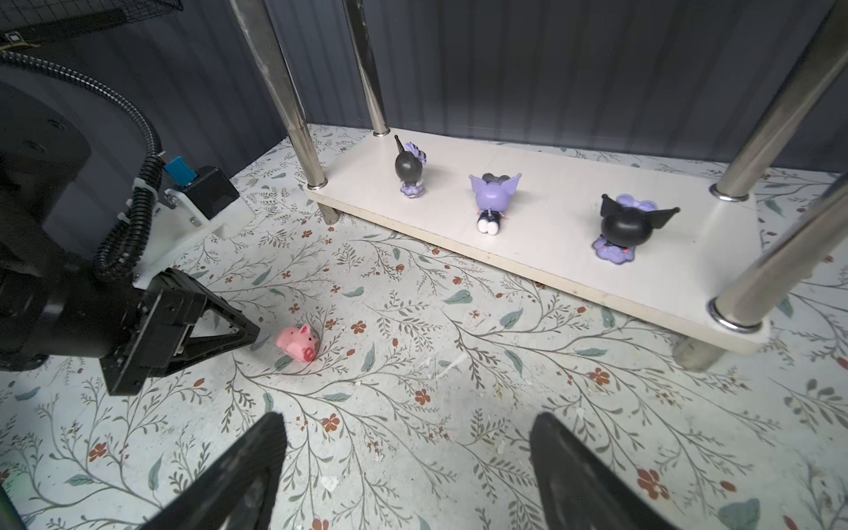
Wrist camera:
Prompt: To land on the pink pig toy seen at (296,341), should the purple toy seen at (493,188) move up or down on screen?
Response: Down

Prompt: Compared with the purple toy seen at (493,188), which side is the pink pig toy seen at (296,341) on in the image, left or right?
Response: Left

Prompt: If the fingers spread to 1.8 centimetres, is the pink pig toy seen at (296,341) too wide for them? Reply YES or NO.
Response: YES

